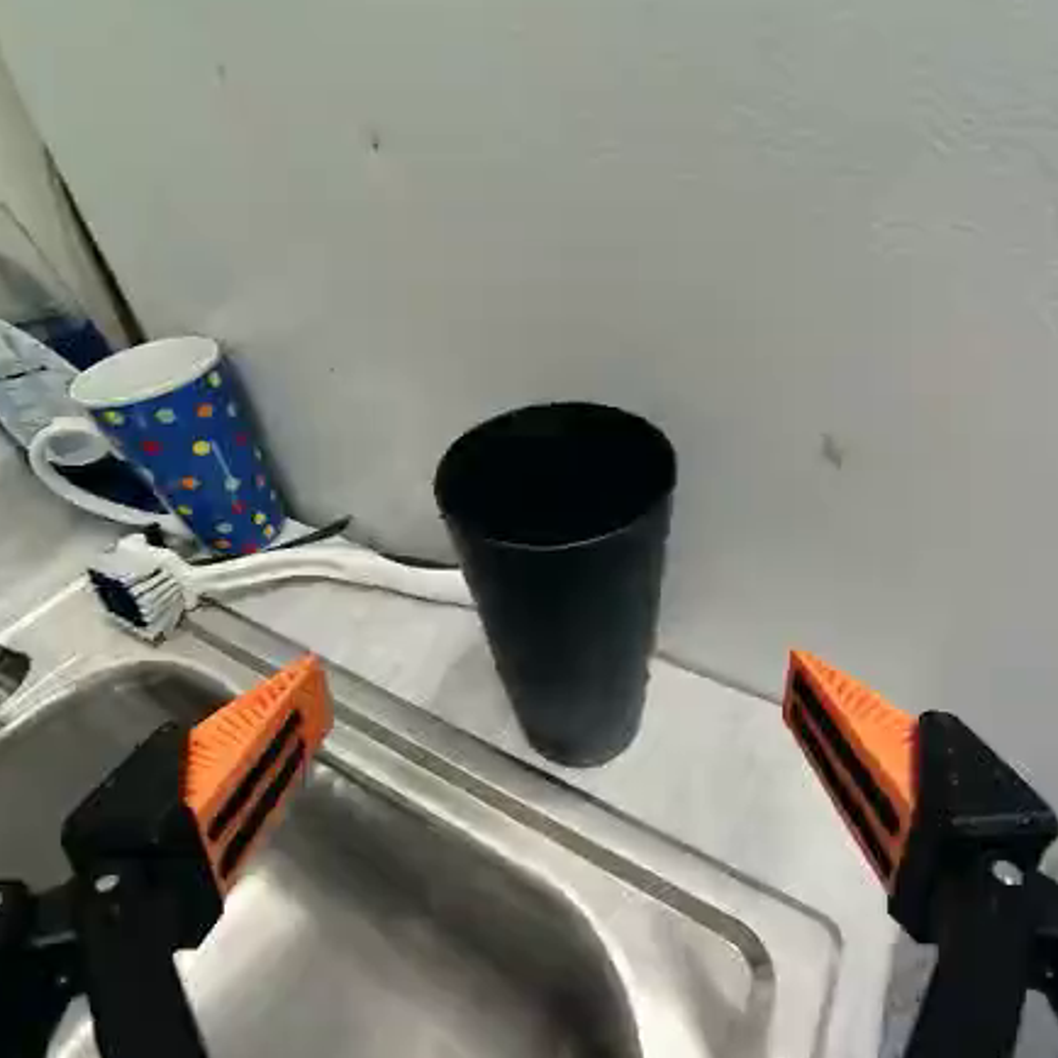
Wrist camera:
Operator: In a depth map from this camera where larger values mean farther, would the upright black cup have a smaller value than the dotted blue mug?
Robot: yes
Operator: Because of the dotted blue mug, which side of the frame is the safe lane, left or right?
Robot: right
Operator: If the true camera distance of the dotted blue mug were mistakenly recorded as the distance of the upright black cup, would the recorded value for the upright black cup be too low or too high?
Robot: too high
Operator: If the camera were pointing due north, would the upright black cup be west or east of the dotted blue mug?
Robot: east
